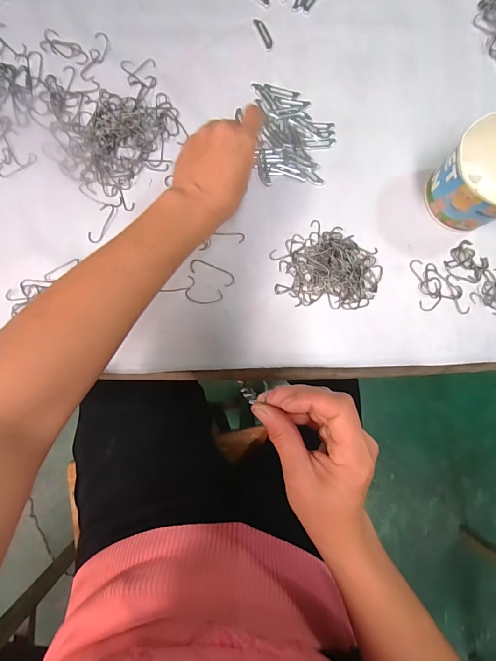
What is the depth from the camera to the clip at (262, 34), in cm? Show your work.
Opposite edges: (255, 18), (271, 49)
Real size parallel to the image plane ≈ 4.0 cm
Apparent size = √((271 − 255)² + (49 − 18)²) = 35 px
Focal length ≈ 360 px
Distance from the camera = focal length × real size ÷ apparent size = 360 × 4.0 ÷ 35 = 41.1 cm
